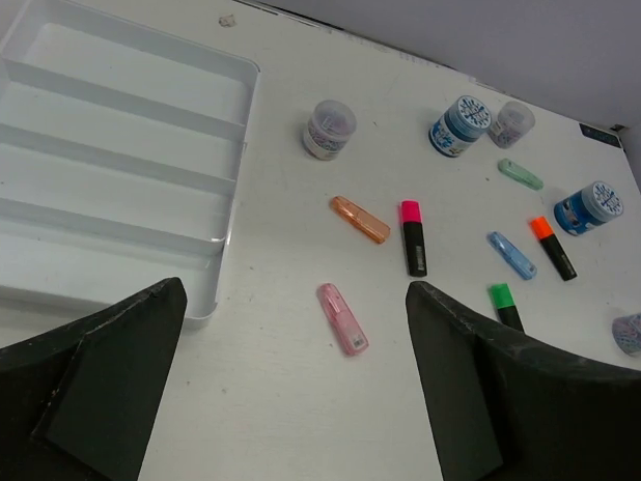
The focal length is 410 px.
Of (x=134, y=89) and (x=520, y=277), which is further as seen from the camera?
(x=520, y=277)

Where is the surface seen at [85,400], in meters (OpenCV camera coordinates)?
(-0.050, 0.034, 0.085)

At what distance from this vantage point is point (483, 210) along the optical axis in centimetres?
62.6

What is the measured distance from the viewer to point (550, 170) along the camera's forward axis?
2.409 ft

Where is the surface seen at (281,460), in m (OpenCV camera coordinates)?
(-0.037, 0.210, 0.384)

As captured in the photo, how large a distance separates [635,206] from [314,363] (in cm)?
72.6

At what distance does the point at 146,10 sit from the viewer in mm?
549

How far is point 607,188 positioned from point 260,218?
55.1cm

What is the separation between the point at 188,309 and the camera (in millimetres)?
406

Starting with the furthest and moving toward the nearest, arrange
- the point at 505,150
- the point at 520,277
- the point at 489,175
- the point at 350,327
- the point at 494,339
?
the point at 505,150 → the point at 489,175 → the point at 520,277 → the point at 350,327 → the point at 494,339

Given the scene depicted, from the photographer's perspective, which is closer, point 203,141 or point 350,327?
point 350,327

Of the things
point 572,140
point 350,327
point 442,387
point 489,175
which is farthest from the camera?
point 572,140

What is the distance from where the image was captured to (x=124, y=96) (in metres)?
0.46

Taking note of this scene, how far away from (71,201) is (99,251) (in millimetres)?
62

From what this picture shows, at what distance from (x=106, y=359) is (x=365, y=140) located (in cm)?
54.5

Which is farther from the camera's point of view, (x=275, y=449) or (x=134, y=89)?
(x=134, y=89)

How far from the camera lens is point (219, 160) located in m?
0.49

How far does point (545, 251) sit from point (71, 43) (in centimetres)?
71.8

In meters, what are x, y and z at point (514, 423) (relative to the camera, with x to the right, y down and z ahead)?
(0.034, 0.032, 0.072)

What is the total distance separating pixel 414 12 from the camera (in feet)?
2.22

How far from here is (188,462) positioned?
14.00 inches

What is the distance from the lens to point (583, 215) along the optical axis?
646 millimetres

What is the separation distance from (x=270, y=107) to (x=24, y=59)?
28.9 cm
